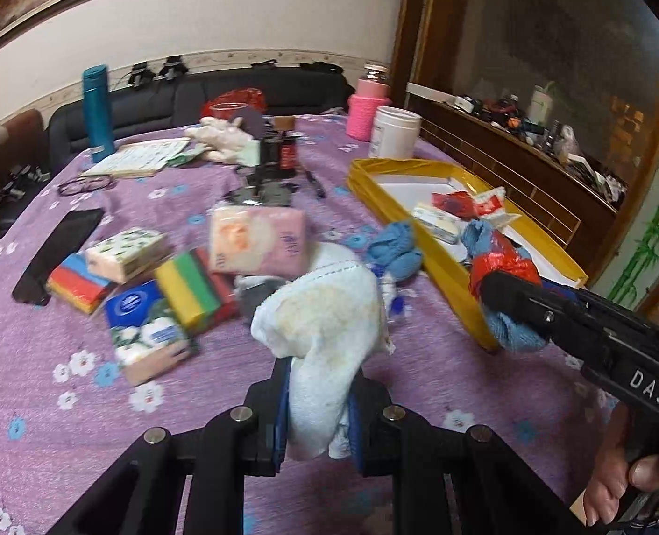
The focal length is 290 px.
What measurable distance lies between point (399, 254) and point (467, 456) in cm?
21.1

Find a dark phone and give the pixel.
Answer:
(56, 253)

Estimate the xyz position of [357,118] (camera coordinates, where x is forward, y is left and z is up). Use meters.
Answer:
(0.585, -0.066, 0.336)

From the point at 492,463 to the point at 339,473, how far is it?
120mm

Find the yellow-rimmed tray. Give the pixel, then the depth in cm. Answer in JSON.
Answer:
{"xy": [439, 258], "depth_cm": 26.3}

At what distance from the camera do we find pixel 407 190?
44.0 cm

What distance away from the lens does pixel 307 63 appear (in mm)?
1460

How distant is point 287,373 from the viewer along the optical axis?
9.3cm

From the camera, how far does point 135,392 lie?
0.151m

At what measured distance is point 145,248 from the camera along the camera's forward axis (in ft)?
0.724

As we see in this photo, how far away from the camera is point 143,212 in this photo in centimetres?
30.8

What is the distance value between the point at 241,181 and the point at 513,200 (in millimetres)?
984

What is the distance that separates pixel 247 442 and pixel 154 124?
62.22 inches

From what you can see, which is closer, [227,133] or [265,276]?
[265,276]

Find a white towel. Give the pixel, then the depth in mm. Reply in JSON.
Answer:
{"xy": [318, 323], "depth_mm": 95}

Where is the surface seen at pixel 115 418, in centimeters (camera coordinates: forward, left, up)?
(13.2, 14.3, -9.9)

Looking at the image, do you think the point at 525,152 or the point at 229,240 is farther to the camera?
the point at 525,152

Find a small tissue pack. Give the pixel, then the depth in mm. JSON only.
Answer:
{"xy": [437, 218], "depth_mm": 342}

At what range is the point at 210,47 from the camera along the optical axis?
1186 mm

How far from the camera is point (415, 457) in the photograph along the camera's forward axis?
2.25 inches

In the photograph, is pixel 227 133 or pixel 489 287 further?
pixel 227 133
